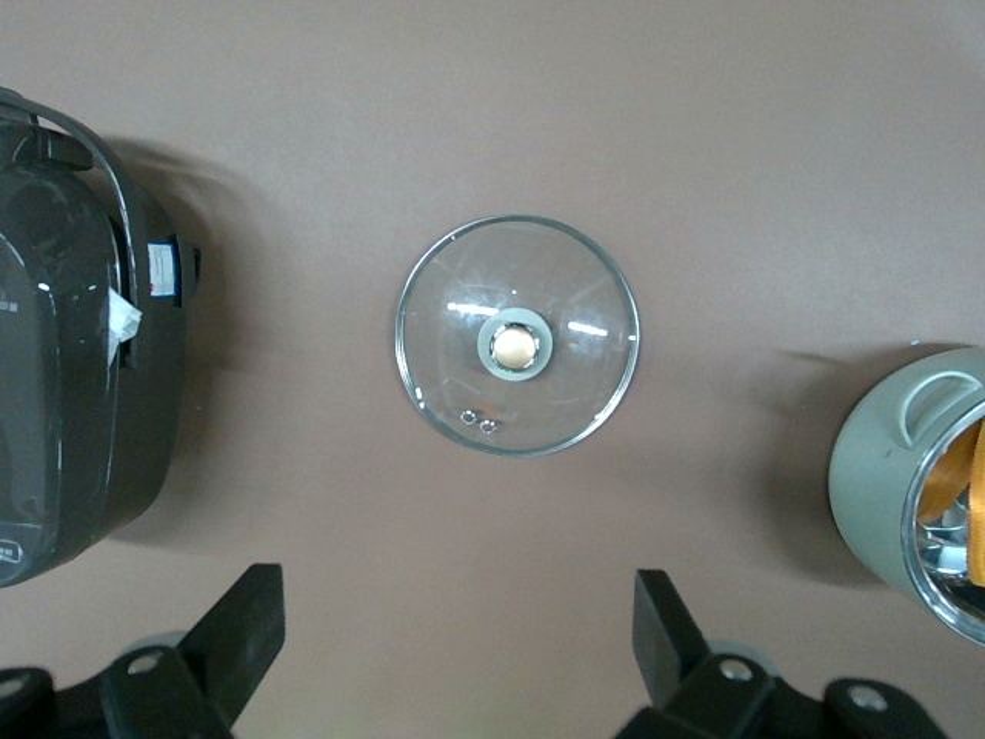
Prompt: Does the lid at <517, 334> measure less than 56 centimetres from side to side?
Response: Yes.

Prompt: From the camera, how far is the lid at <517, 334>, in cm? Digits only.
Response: 53.5

